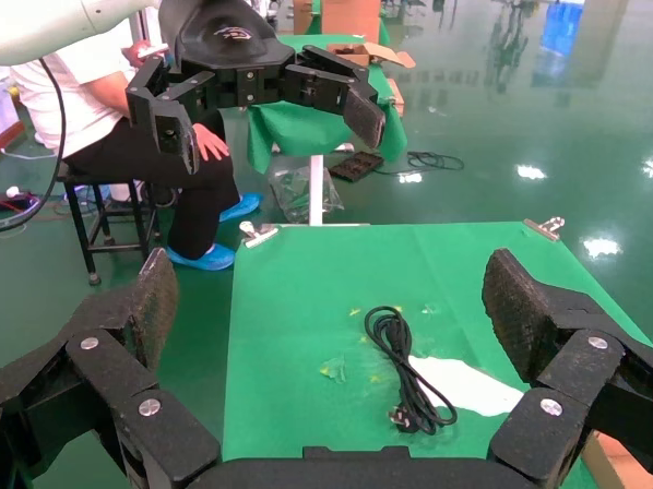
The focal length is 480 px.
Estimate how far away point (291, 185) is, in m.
2.651
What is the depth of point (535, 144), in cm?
289.9
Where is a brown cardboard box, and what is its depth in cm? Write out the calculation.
Location: (349, 8)
Edge pixels: (322, 15), (379, 15)
Apparent size = 379 - 322 = 57 px
Physical size ~ 41.4 cm
Depth = focal length * physical size / apparent size = 480 * 41.4 / 57 = 348.6 cm
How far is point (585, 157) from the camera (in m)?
2.739
